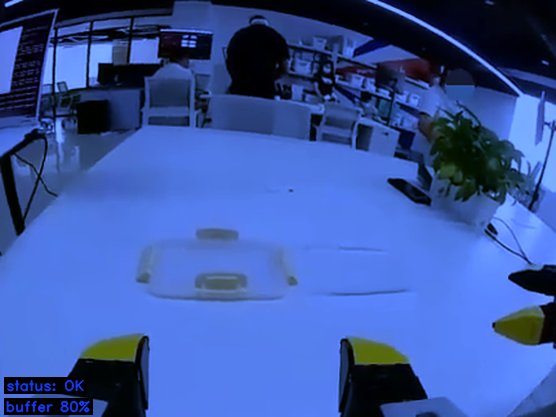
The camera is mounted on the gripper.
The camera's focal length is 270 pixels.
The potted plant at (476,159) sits 62 cm from the camera.
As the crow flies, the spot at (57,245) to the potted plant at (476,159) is 98 cm.
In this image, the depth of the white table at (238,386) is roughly 21 cm.
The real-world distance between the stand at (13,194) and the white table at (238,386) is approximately 70 cm.
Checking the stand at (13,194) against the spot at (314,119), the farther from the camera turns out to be the spot at (314,119).
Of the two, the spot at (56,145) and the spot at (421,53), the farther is the spot at (421,53).
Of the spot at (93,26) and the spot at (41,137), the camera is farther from the spot at (93,26).
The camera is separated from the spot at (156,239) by 38 cm.
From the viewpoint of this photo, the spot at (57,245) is 30 cm away.
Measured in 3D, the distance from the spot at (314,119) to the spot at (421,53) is 455 cm.
